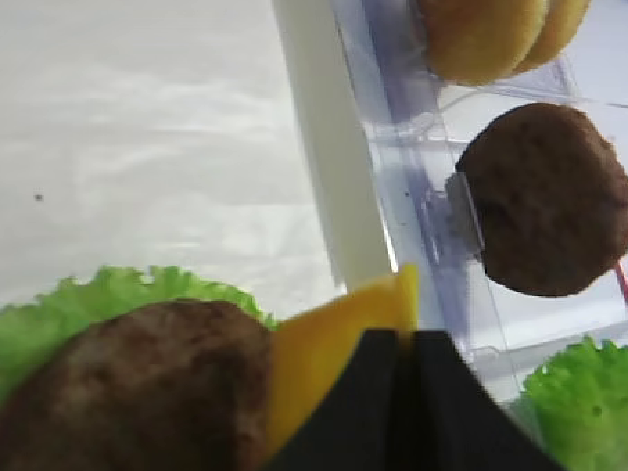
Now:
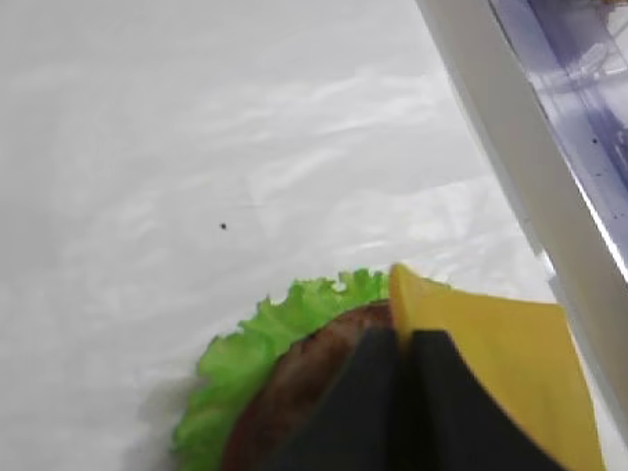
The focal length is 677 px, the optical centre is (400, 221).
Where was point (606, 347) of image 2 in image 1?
hidden
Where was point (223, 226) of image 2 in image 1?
[38, 197]
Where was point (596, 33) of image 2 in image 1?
[428, 103]
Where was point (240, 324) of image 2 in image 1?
[37, 297]
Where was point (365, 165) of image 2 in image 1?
[195, 169]
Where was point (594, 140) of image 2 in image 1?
[406, 193]
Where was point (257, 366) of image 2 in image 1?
[47, 340]
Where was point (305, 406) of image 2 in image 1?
[91, 385]
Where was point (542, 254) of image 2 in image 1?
[341, 283]
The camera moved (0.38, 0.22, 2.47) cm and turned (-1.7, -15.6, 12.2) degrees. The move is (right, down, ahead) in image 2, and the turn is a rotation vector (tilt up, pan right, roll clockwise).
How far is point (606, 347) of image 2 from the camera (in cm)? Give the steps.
Same point in image 1: hidden, so can't triangulate
Depth by eye ≈ 24.9 cm
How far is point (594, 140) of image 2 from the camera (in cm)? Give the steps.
Same point in image 1: (406, 193)
Lens distortion: small
Without the rotation = (406, 193) rotated by (1.7, 15.6, -12.2) degrees = (586, 151)
Disparity in y = 151 - 140 = 11 px
Pixels from centre = 151 - 221 = -70 px
Depth = (focal length × move down - pixels from centre × move ahead) / disparity = (677 × 0.22 - (-70) × 2.47) / 11 = (148.94 - (-172.9)) / 11 = 321.84 / 11 = 29.3 cm
